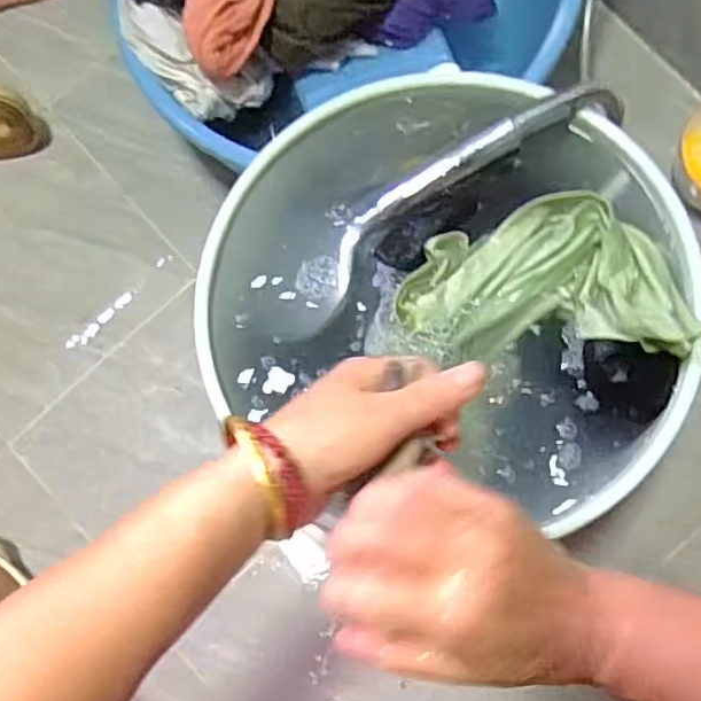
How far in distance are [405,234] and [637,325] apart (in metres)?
0.169

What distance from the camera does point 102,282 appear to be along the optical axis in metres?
0.907

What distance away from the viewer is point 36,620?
250 millimetres

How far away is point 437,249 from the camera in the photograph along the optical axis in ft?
1.675

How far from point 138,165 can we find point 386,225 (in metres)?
0.561

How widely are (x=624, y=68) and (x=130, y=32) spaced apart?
591mm

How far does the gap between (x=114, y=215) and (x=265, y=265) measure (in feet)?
1.606

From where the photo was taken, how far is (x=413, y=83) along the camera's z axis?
0.551 m

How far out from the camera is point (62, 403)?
0.855 metres

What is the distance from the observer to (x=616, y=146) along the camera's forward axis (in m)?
0.529

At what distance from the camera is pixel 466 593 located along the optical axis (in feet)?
0.884

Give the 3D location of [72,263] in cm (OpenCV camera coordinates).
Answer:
(-34.9, -9.9, 90.8)

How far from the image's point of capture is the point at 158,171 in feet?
3.202

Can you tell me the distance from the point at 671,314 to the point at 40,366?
27.94 inches

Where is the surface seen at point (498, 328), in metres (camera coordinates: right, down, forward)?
(0.103, -0.010, 0.503)

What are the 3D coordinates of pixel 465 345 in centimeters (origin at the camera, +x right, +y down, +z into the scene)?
(8.0, 0.2, 50.1)

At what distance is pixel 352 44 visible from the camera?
2.579ft
